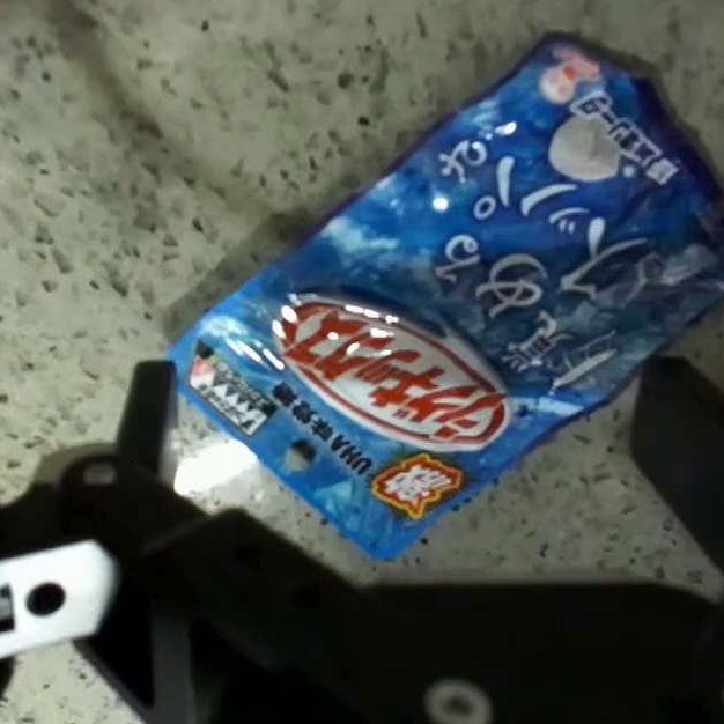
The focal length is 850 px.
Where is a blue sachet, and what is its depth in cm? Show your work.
Position in the image: (487, 288)
Endpoints: (272, 466), (681, 132)
Size in the image = √((681 − 272)² + (466 − 132)²) = 528 px
True size ≈ 11.8 cm
Distance = focal length × true size / size in the image = 850 × 11.8 / 528 = 19.0 cm
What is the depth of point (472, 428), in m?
0.20
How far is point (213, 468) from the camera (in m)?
0.21
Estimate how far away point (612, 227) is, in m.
0.19
